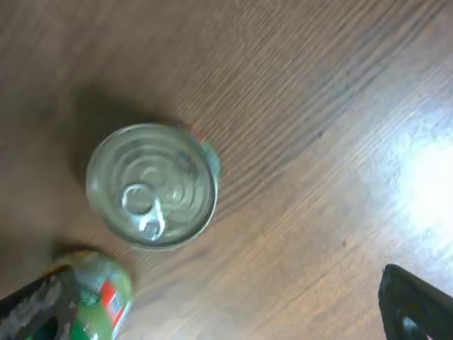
The along-axis distance from the fingertips to the small tin can at (153,168) works out to 8.8 cm.
Horizontally, the small tin can at (153,168) is offset from the gripper to the left.
